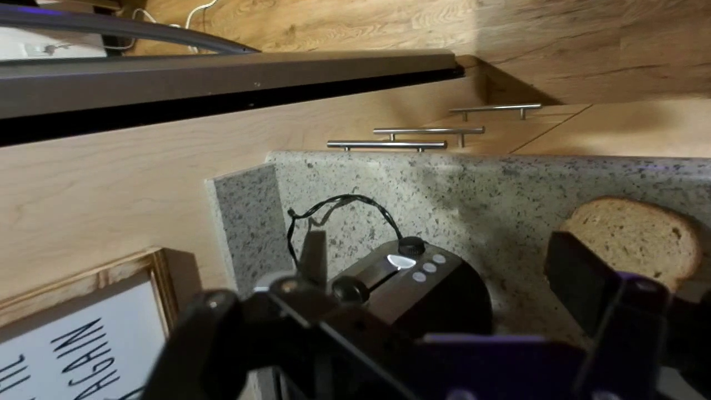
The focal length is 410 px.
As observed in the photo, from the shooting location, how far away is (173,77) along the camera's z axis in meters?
0.537

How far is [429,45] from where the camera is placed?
1.308 meters

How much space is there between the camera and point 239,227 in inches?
22.40

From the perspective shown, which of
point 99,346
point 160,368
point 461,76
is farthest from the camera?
point 461,76

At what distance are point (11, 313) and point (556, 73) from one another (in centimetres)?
120.3

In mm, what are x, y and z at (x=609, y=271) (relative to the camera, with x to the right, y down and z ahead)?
(78, 22, 127)

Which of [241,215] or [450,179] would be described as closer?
[450,179]

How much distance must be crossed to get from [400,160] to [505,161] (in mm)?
117

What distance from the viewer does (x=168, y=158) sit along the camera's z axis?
1.648 feet

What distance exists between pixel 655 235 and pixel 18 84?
594 mm

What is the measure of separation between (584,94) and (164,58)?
3.282 feet

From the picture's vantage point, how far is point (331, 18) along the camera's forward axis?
4.960 feet

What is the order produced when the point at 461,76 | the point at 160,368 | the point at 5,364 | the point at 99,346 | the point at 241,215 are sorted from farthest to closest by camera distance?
the point at 461,76
the point at 241,215
the point at 99,346
the point at 5,364
the point at 160,368

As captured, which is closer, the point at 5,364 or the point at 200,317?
the point at 200,317

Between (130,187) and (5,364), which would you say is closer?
(5,364)

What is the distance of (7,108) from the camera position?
0.404 m

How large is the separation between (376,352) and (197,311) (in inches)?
1.90

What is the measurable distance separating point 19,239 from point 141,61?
253 millimetres

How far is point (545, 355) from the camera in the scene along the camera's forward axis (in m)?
0.091

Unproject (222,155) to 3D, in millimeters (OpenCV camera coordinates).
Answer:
(-188, -62, 561)

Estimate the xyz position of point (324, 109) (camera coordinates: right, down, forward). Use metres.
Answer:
(-0.059, -0.160, 0.710)

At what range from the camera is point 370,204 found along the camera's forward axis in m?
0.495

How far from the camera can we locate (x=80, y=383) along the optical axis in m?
0.433
